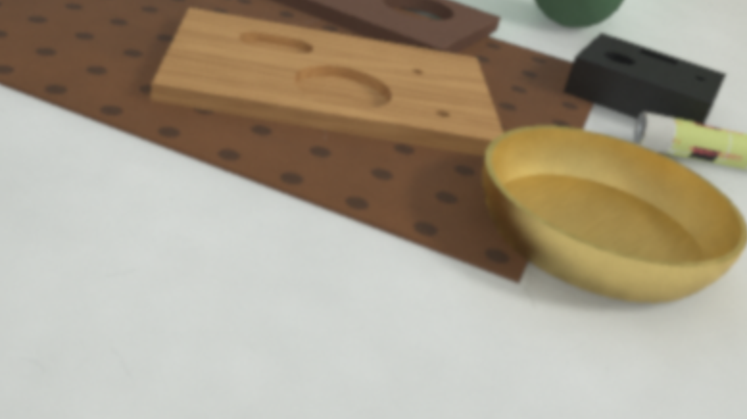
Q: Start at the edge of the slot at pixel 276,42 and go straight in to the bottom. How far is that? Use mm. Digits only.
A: 5
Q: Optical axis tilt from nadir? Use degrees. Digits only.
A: 59
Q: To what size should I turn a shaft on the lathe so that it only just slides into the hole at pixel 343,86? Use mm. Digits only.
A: 48
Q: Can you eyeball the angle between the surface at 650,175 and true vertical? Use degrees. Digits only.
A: 17
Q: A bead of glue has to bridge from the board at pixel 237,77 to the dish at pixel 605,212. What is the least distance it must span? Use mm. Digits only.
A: 13
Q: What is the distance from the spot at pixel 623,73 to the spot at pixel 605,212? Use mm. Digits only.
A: 130
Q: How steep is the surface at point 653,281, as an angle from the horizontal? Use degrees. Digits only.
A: 75
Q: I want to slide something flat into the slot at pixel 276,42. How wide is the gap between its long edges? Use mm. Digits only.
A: 21
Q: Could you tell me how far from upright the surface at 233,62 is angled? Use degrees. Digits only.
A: 90
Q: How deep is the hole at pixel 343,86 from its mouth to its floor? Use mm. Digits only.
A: 6
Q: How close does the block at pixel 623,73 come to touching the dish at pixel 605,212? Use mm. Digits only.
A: 90
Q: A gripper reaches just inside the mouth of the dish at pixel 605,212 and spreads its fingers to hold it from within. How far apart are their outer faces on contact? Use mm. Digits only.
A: 100
